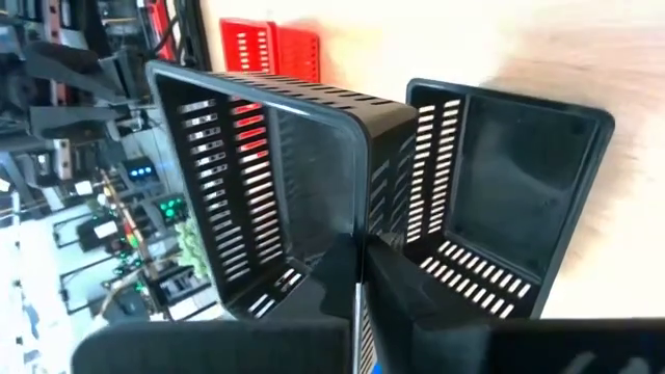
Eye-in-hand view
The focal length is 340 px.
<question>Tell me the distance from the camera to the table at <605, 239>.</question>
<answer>Roughly 0.202 m.</answer>
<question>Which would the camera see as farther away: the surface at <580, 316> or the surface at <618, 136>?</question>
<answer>The surface at <580, 316>, it's more distant.</answer>
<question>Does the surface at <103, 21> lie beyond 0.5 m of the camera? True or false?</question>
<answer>False</answer>
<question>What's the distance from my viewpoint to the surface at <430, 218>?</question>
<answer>About 0.277 m.</answer>
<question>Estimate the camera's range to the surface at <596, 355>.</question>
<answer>The depth is 0.036 m.</answer>
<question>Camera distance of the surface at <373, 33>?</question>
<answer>The surface at <373, 33> sits about 0.288 m away.</answer>
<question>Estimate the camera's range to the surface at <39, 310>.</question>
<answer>Close to 3.588 m.</answer>
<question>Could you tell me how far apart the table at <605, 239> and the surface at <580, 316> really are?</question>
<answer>Best guess: 0.064 m.</answer>
